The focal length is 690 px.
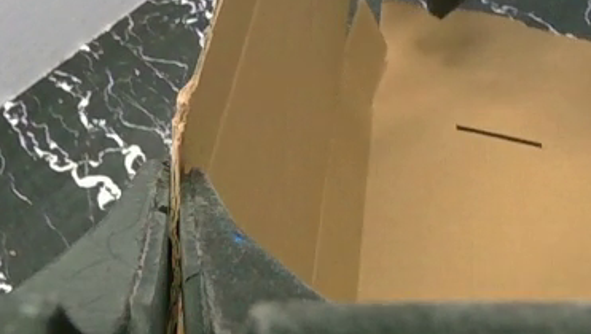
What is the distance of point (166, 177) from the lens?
5.09 inches

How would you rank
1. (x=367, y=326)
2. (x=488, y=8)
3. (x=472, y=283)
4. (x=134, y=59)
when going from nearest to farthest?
(x=367, y=326) → (x=472, y=283) → (x=488, y=8) → (x=134, y=59)

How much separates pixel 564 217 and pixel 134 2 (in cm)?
49.9

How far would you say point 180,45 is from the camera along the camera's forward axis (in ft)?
2.30

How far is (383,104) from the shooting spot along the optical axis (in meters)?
0.55

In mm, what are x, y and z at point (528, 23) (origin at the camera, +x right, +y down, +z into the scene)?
(197, -125, 619)

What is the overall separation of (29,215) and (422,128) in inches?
13.85

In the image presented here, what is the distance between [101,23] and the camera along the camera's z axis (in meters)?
0.74

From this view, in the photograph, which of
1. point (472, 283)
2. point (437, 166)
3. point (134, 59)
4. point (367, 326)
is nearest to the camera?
point (367, 326)

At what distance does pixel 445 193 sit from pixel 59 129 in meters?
0.38

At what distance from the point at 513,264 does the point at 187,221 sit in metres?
0.39

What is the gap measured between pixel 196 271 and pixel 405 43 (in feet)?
1.70

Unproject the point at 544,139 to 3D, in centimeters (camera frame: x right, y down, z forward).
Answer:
(17.3, -2.1, 52.1)

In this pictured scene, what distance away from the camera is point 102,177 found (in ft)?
2.02

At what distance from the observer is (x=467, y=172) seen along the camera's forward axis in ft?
1.66

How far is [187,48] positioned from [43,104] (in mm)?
163

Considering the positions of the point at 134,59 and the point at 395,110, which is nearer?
the point at 395,110

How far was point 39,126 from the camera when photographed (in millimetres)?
675

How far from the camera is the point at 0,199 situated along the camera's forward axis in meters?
0.63

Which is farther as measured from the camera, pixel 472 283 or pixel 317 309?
pixel 472 283

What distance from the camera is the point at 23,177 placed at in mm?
638

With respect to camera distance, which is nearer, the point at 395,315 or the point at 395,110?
the point at 395,315

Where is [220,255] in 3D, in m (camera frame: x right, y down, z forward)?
(-0.010, 0.012, 0.093)
